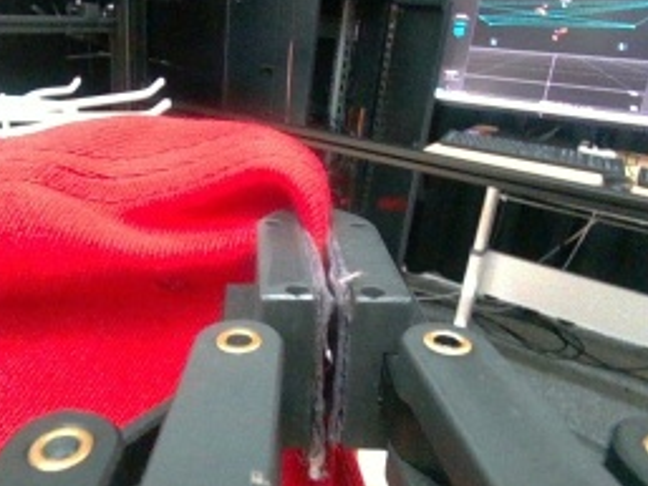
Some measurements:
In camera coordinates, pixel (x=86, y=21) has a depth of 1.33 metres.
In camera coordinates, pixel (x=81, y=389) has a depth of 0.13 metres.
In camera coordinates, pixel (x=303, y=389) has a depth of 0.08 metres.
